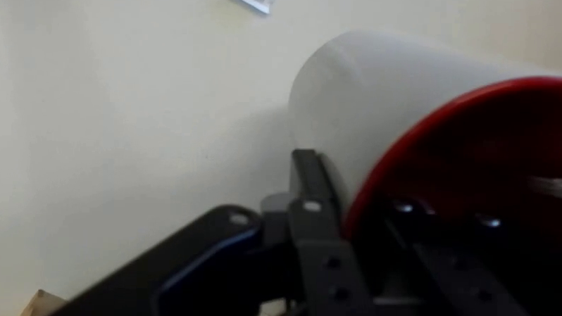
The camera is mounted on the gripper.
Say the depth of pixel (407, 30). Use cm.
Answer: 32
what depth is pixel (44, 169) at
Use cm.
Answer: 30
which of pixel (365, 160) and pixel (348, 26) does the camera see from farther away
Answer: pixel (348, 26)
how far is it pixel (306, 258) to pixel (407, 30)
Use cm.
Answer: 25
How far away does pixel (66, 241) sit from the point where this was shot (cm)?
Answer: 32
